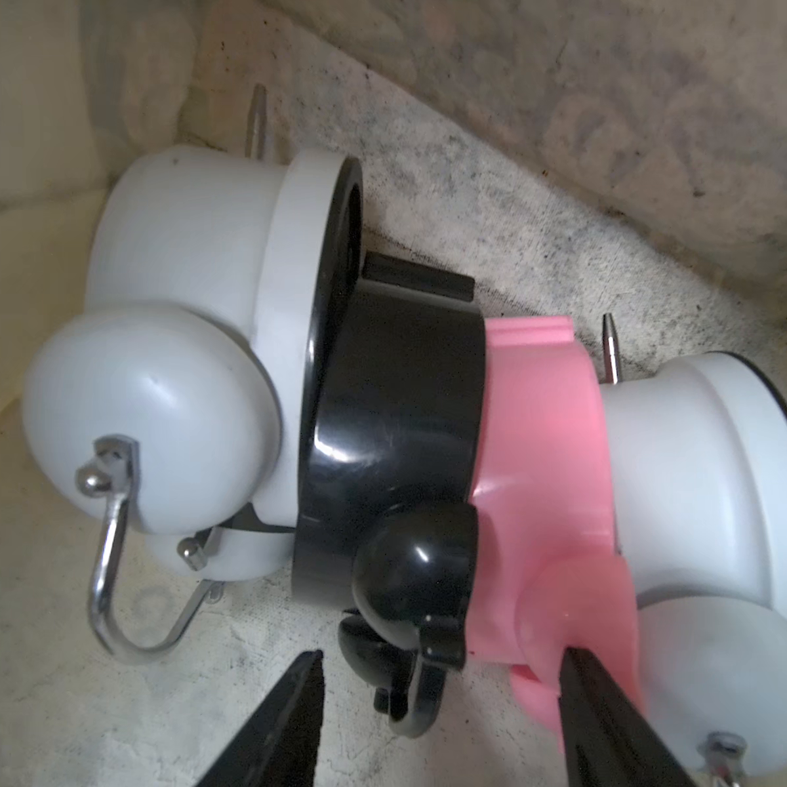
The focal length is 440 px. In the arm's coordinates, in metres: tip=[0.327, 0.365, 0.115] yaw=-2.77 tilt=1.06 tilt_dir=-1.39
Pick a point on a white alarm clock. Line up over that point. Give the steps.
White alarm clock: pixel (202, 273)
Spot straight below the gripper: (445, 664)
Offset right in the image ≈ -0.067 m
Offset up in the image ≈ 0.071 m
Image right, in the arm's axes = (cos(yaw), sin(yaw)) = (cos(-2.77), sin(-2.77)) = (-0.932, -0.363)
Image up, in the arm's axes = (-sin(yaw), cos(yaw)) = (0.363, -0.932)
Move = offset right × image right + offset up × image up = -0.067 × (-0.932, -0.363) + 0.071 × (0.363, -0.932) = (0.088, -0.042) m
Goal = tip + move = (0.327, 0.365) + (0.088, -0.042) = (0.415, 0.323) m
Distance to move = √(0.088² + (-0.042)²) = 0.098 m
Lined up already (within 0.02 m)? 0.098 ≥ 0.02, so no
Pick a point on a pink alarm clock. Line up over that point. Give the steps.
Pink alarm clock: pixel (543, 464)
Spot straight below the gripper: (445, 664)
Offset right in the image ≈ 0.019 m
Offset up in the image ≈ 0.041 m
Image right, in the arm's axes = (cos(yaw), sin(yaw)) = (cos(-2.77), sin(-2.77)) = (-0.932, -0.363)
Image up, in the arm's axes = (-sin(yaw), cos(yaw)) = (0.363, -0.932)
Move = offset right × image right + offset up × image up = 0.019 × (-0.932, -0.363) + 0.041 × (0.363, -0.932) = (-0.003, -0.045) m
Goal = tip + move = (0.327, 0.365) + (-0.003, -0.045) = (0.324, 0.320) m
Distance to move = √((-0.003)² + (-0.045)²) = 0.045 m
Lined up already (within 0.02 m)? 0.045 ≥ 0.02, so no
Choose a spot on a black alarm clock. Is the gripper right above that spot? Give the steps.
Black alarm clock: pixel (399, 421)
Spot straight below the gripper: (445, 664)
Offset right in the image ≈ -0.018 m
Offset up in the image ≈ 0.046 m
Image right, in the arm's axes = (cos(yaw), sin(yaw)) = (cos(-2.77), sin(-2.77)) = (-0.932, -0.363)
Image up, in the arm's axes = (-sin(yaw), cos(yaw)) = (0.363, -0.932)
Move = offset right × image right + offset up × image up = -0.018 × (-0.932, -0.363) + 0.046 × (0.363, -0.932) = (0.033, -0.036) m
Goal = tip + move = (0.327, 0.365) + (0.033, -0.036) = (0.360, 0.329) m
Distance to move = √(0.033² + (-0.036)²) = 0.049 m
Lined up (within 0.02 m)? 0.049 ≥ 0.02, so no
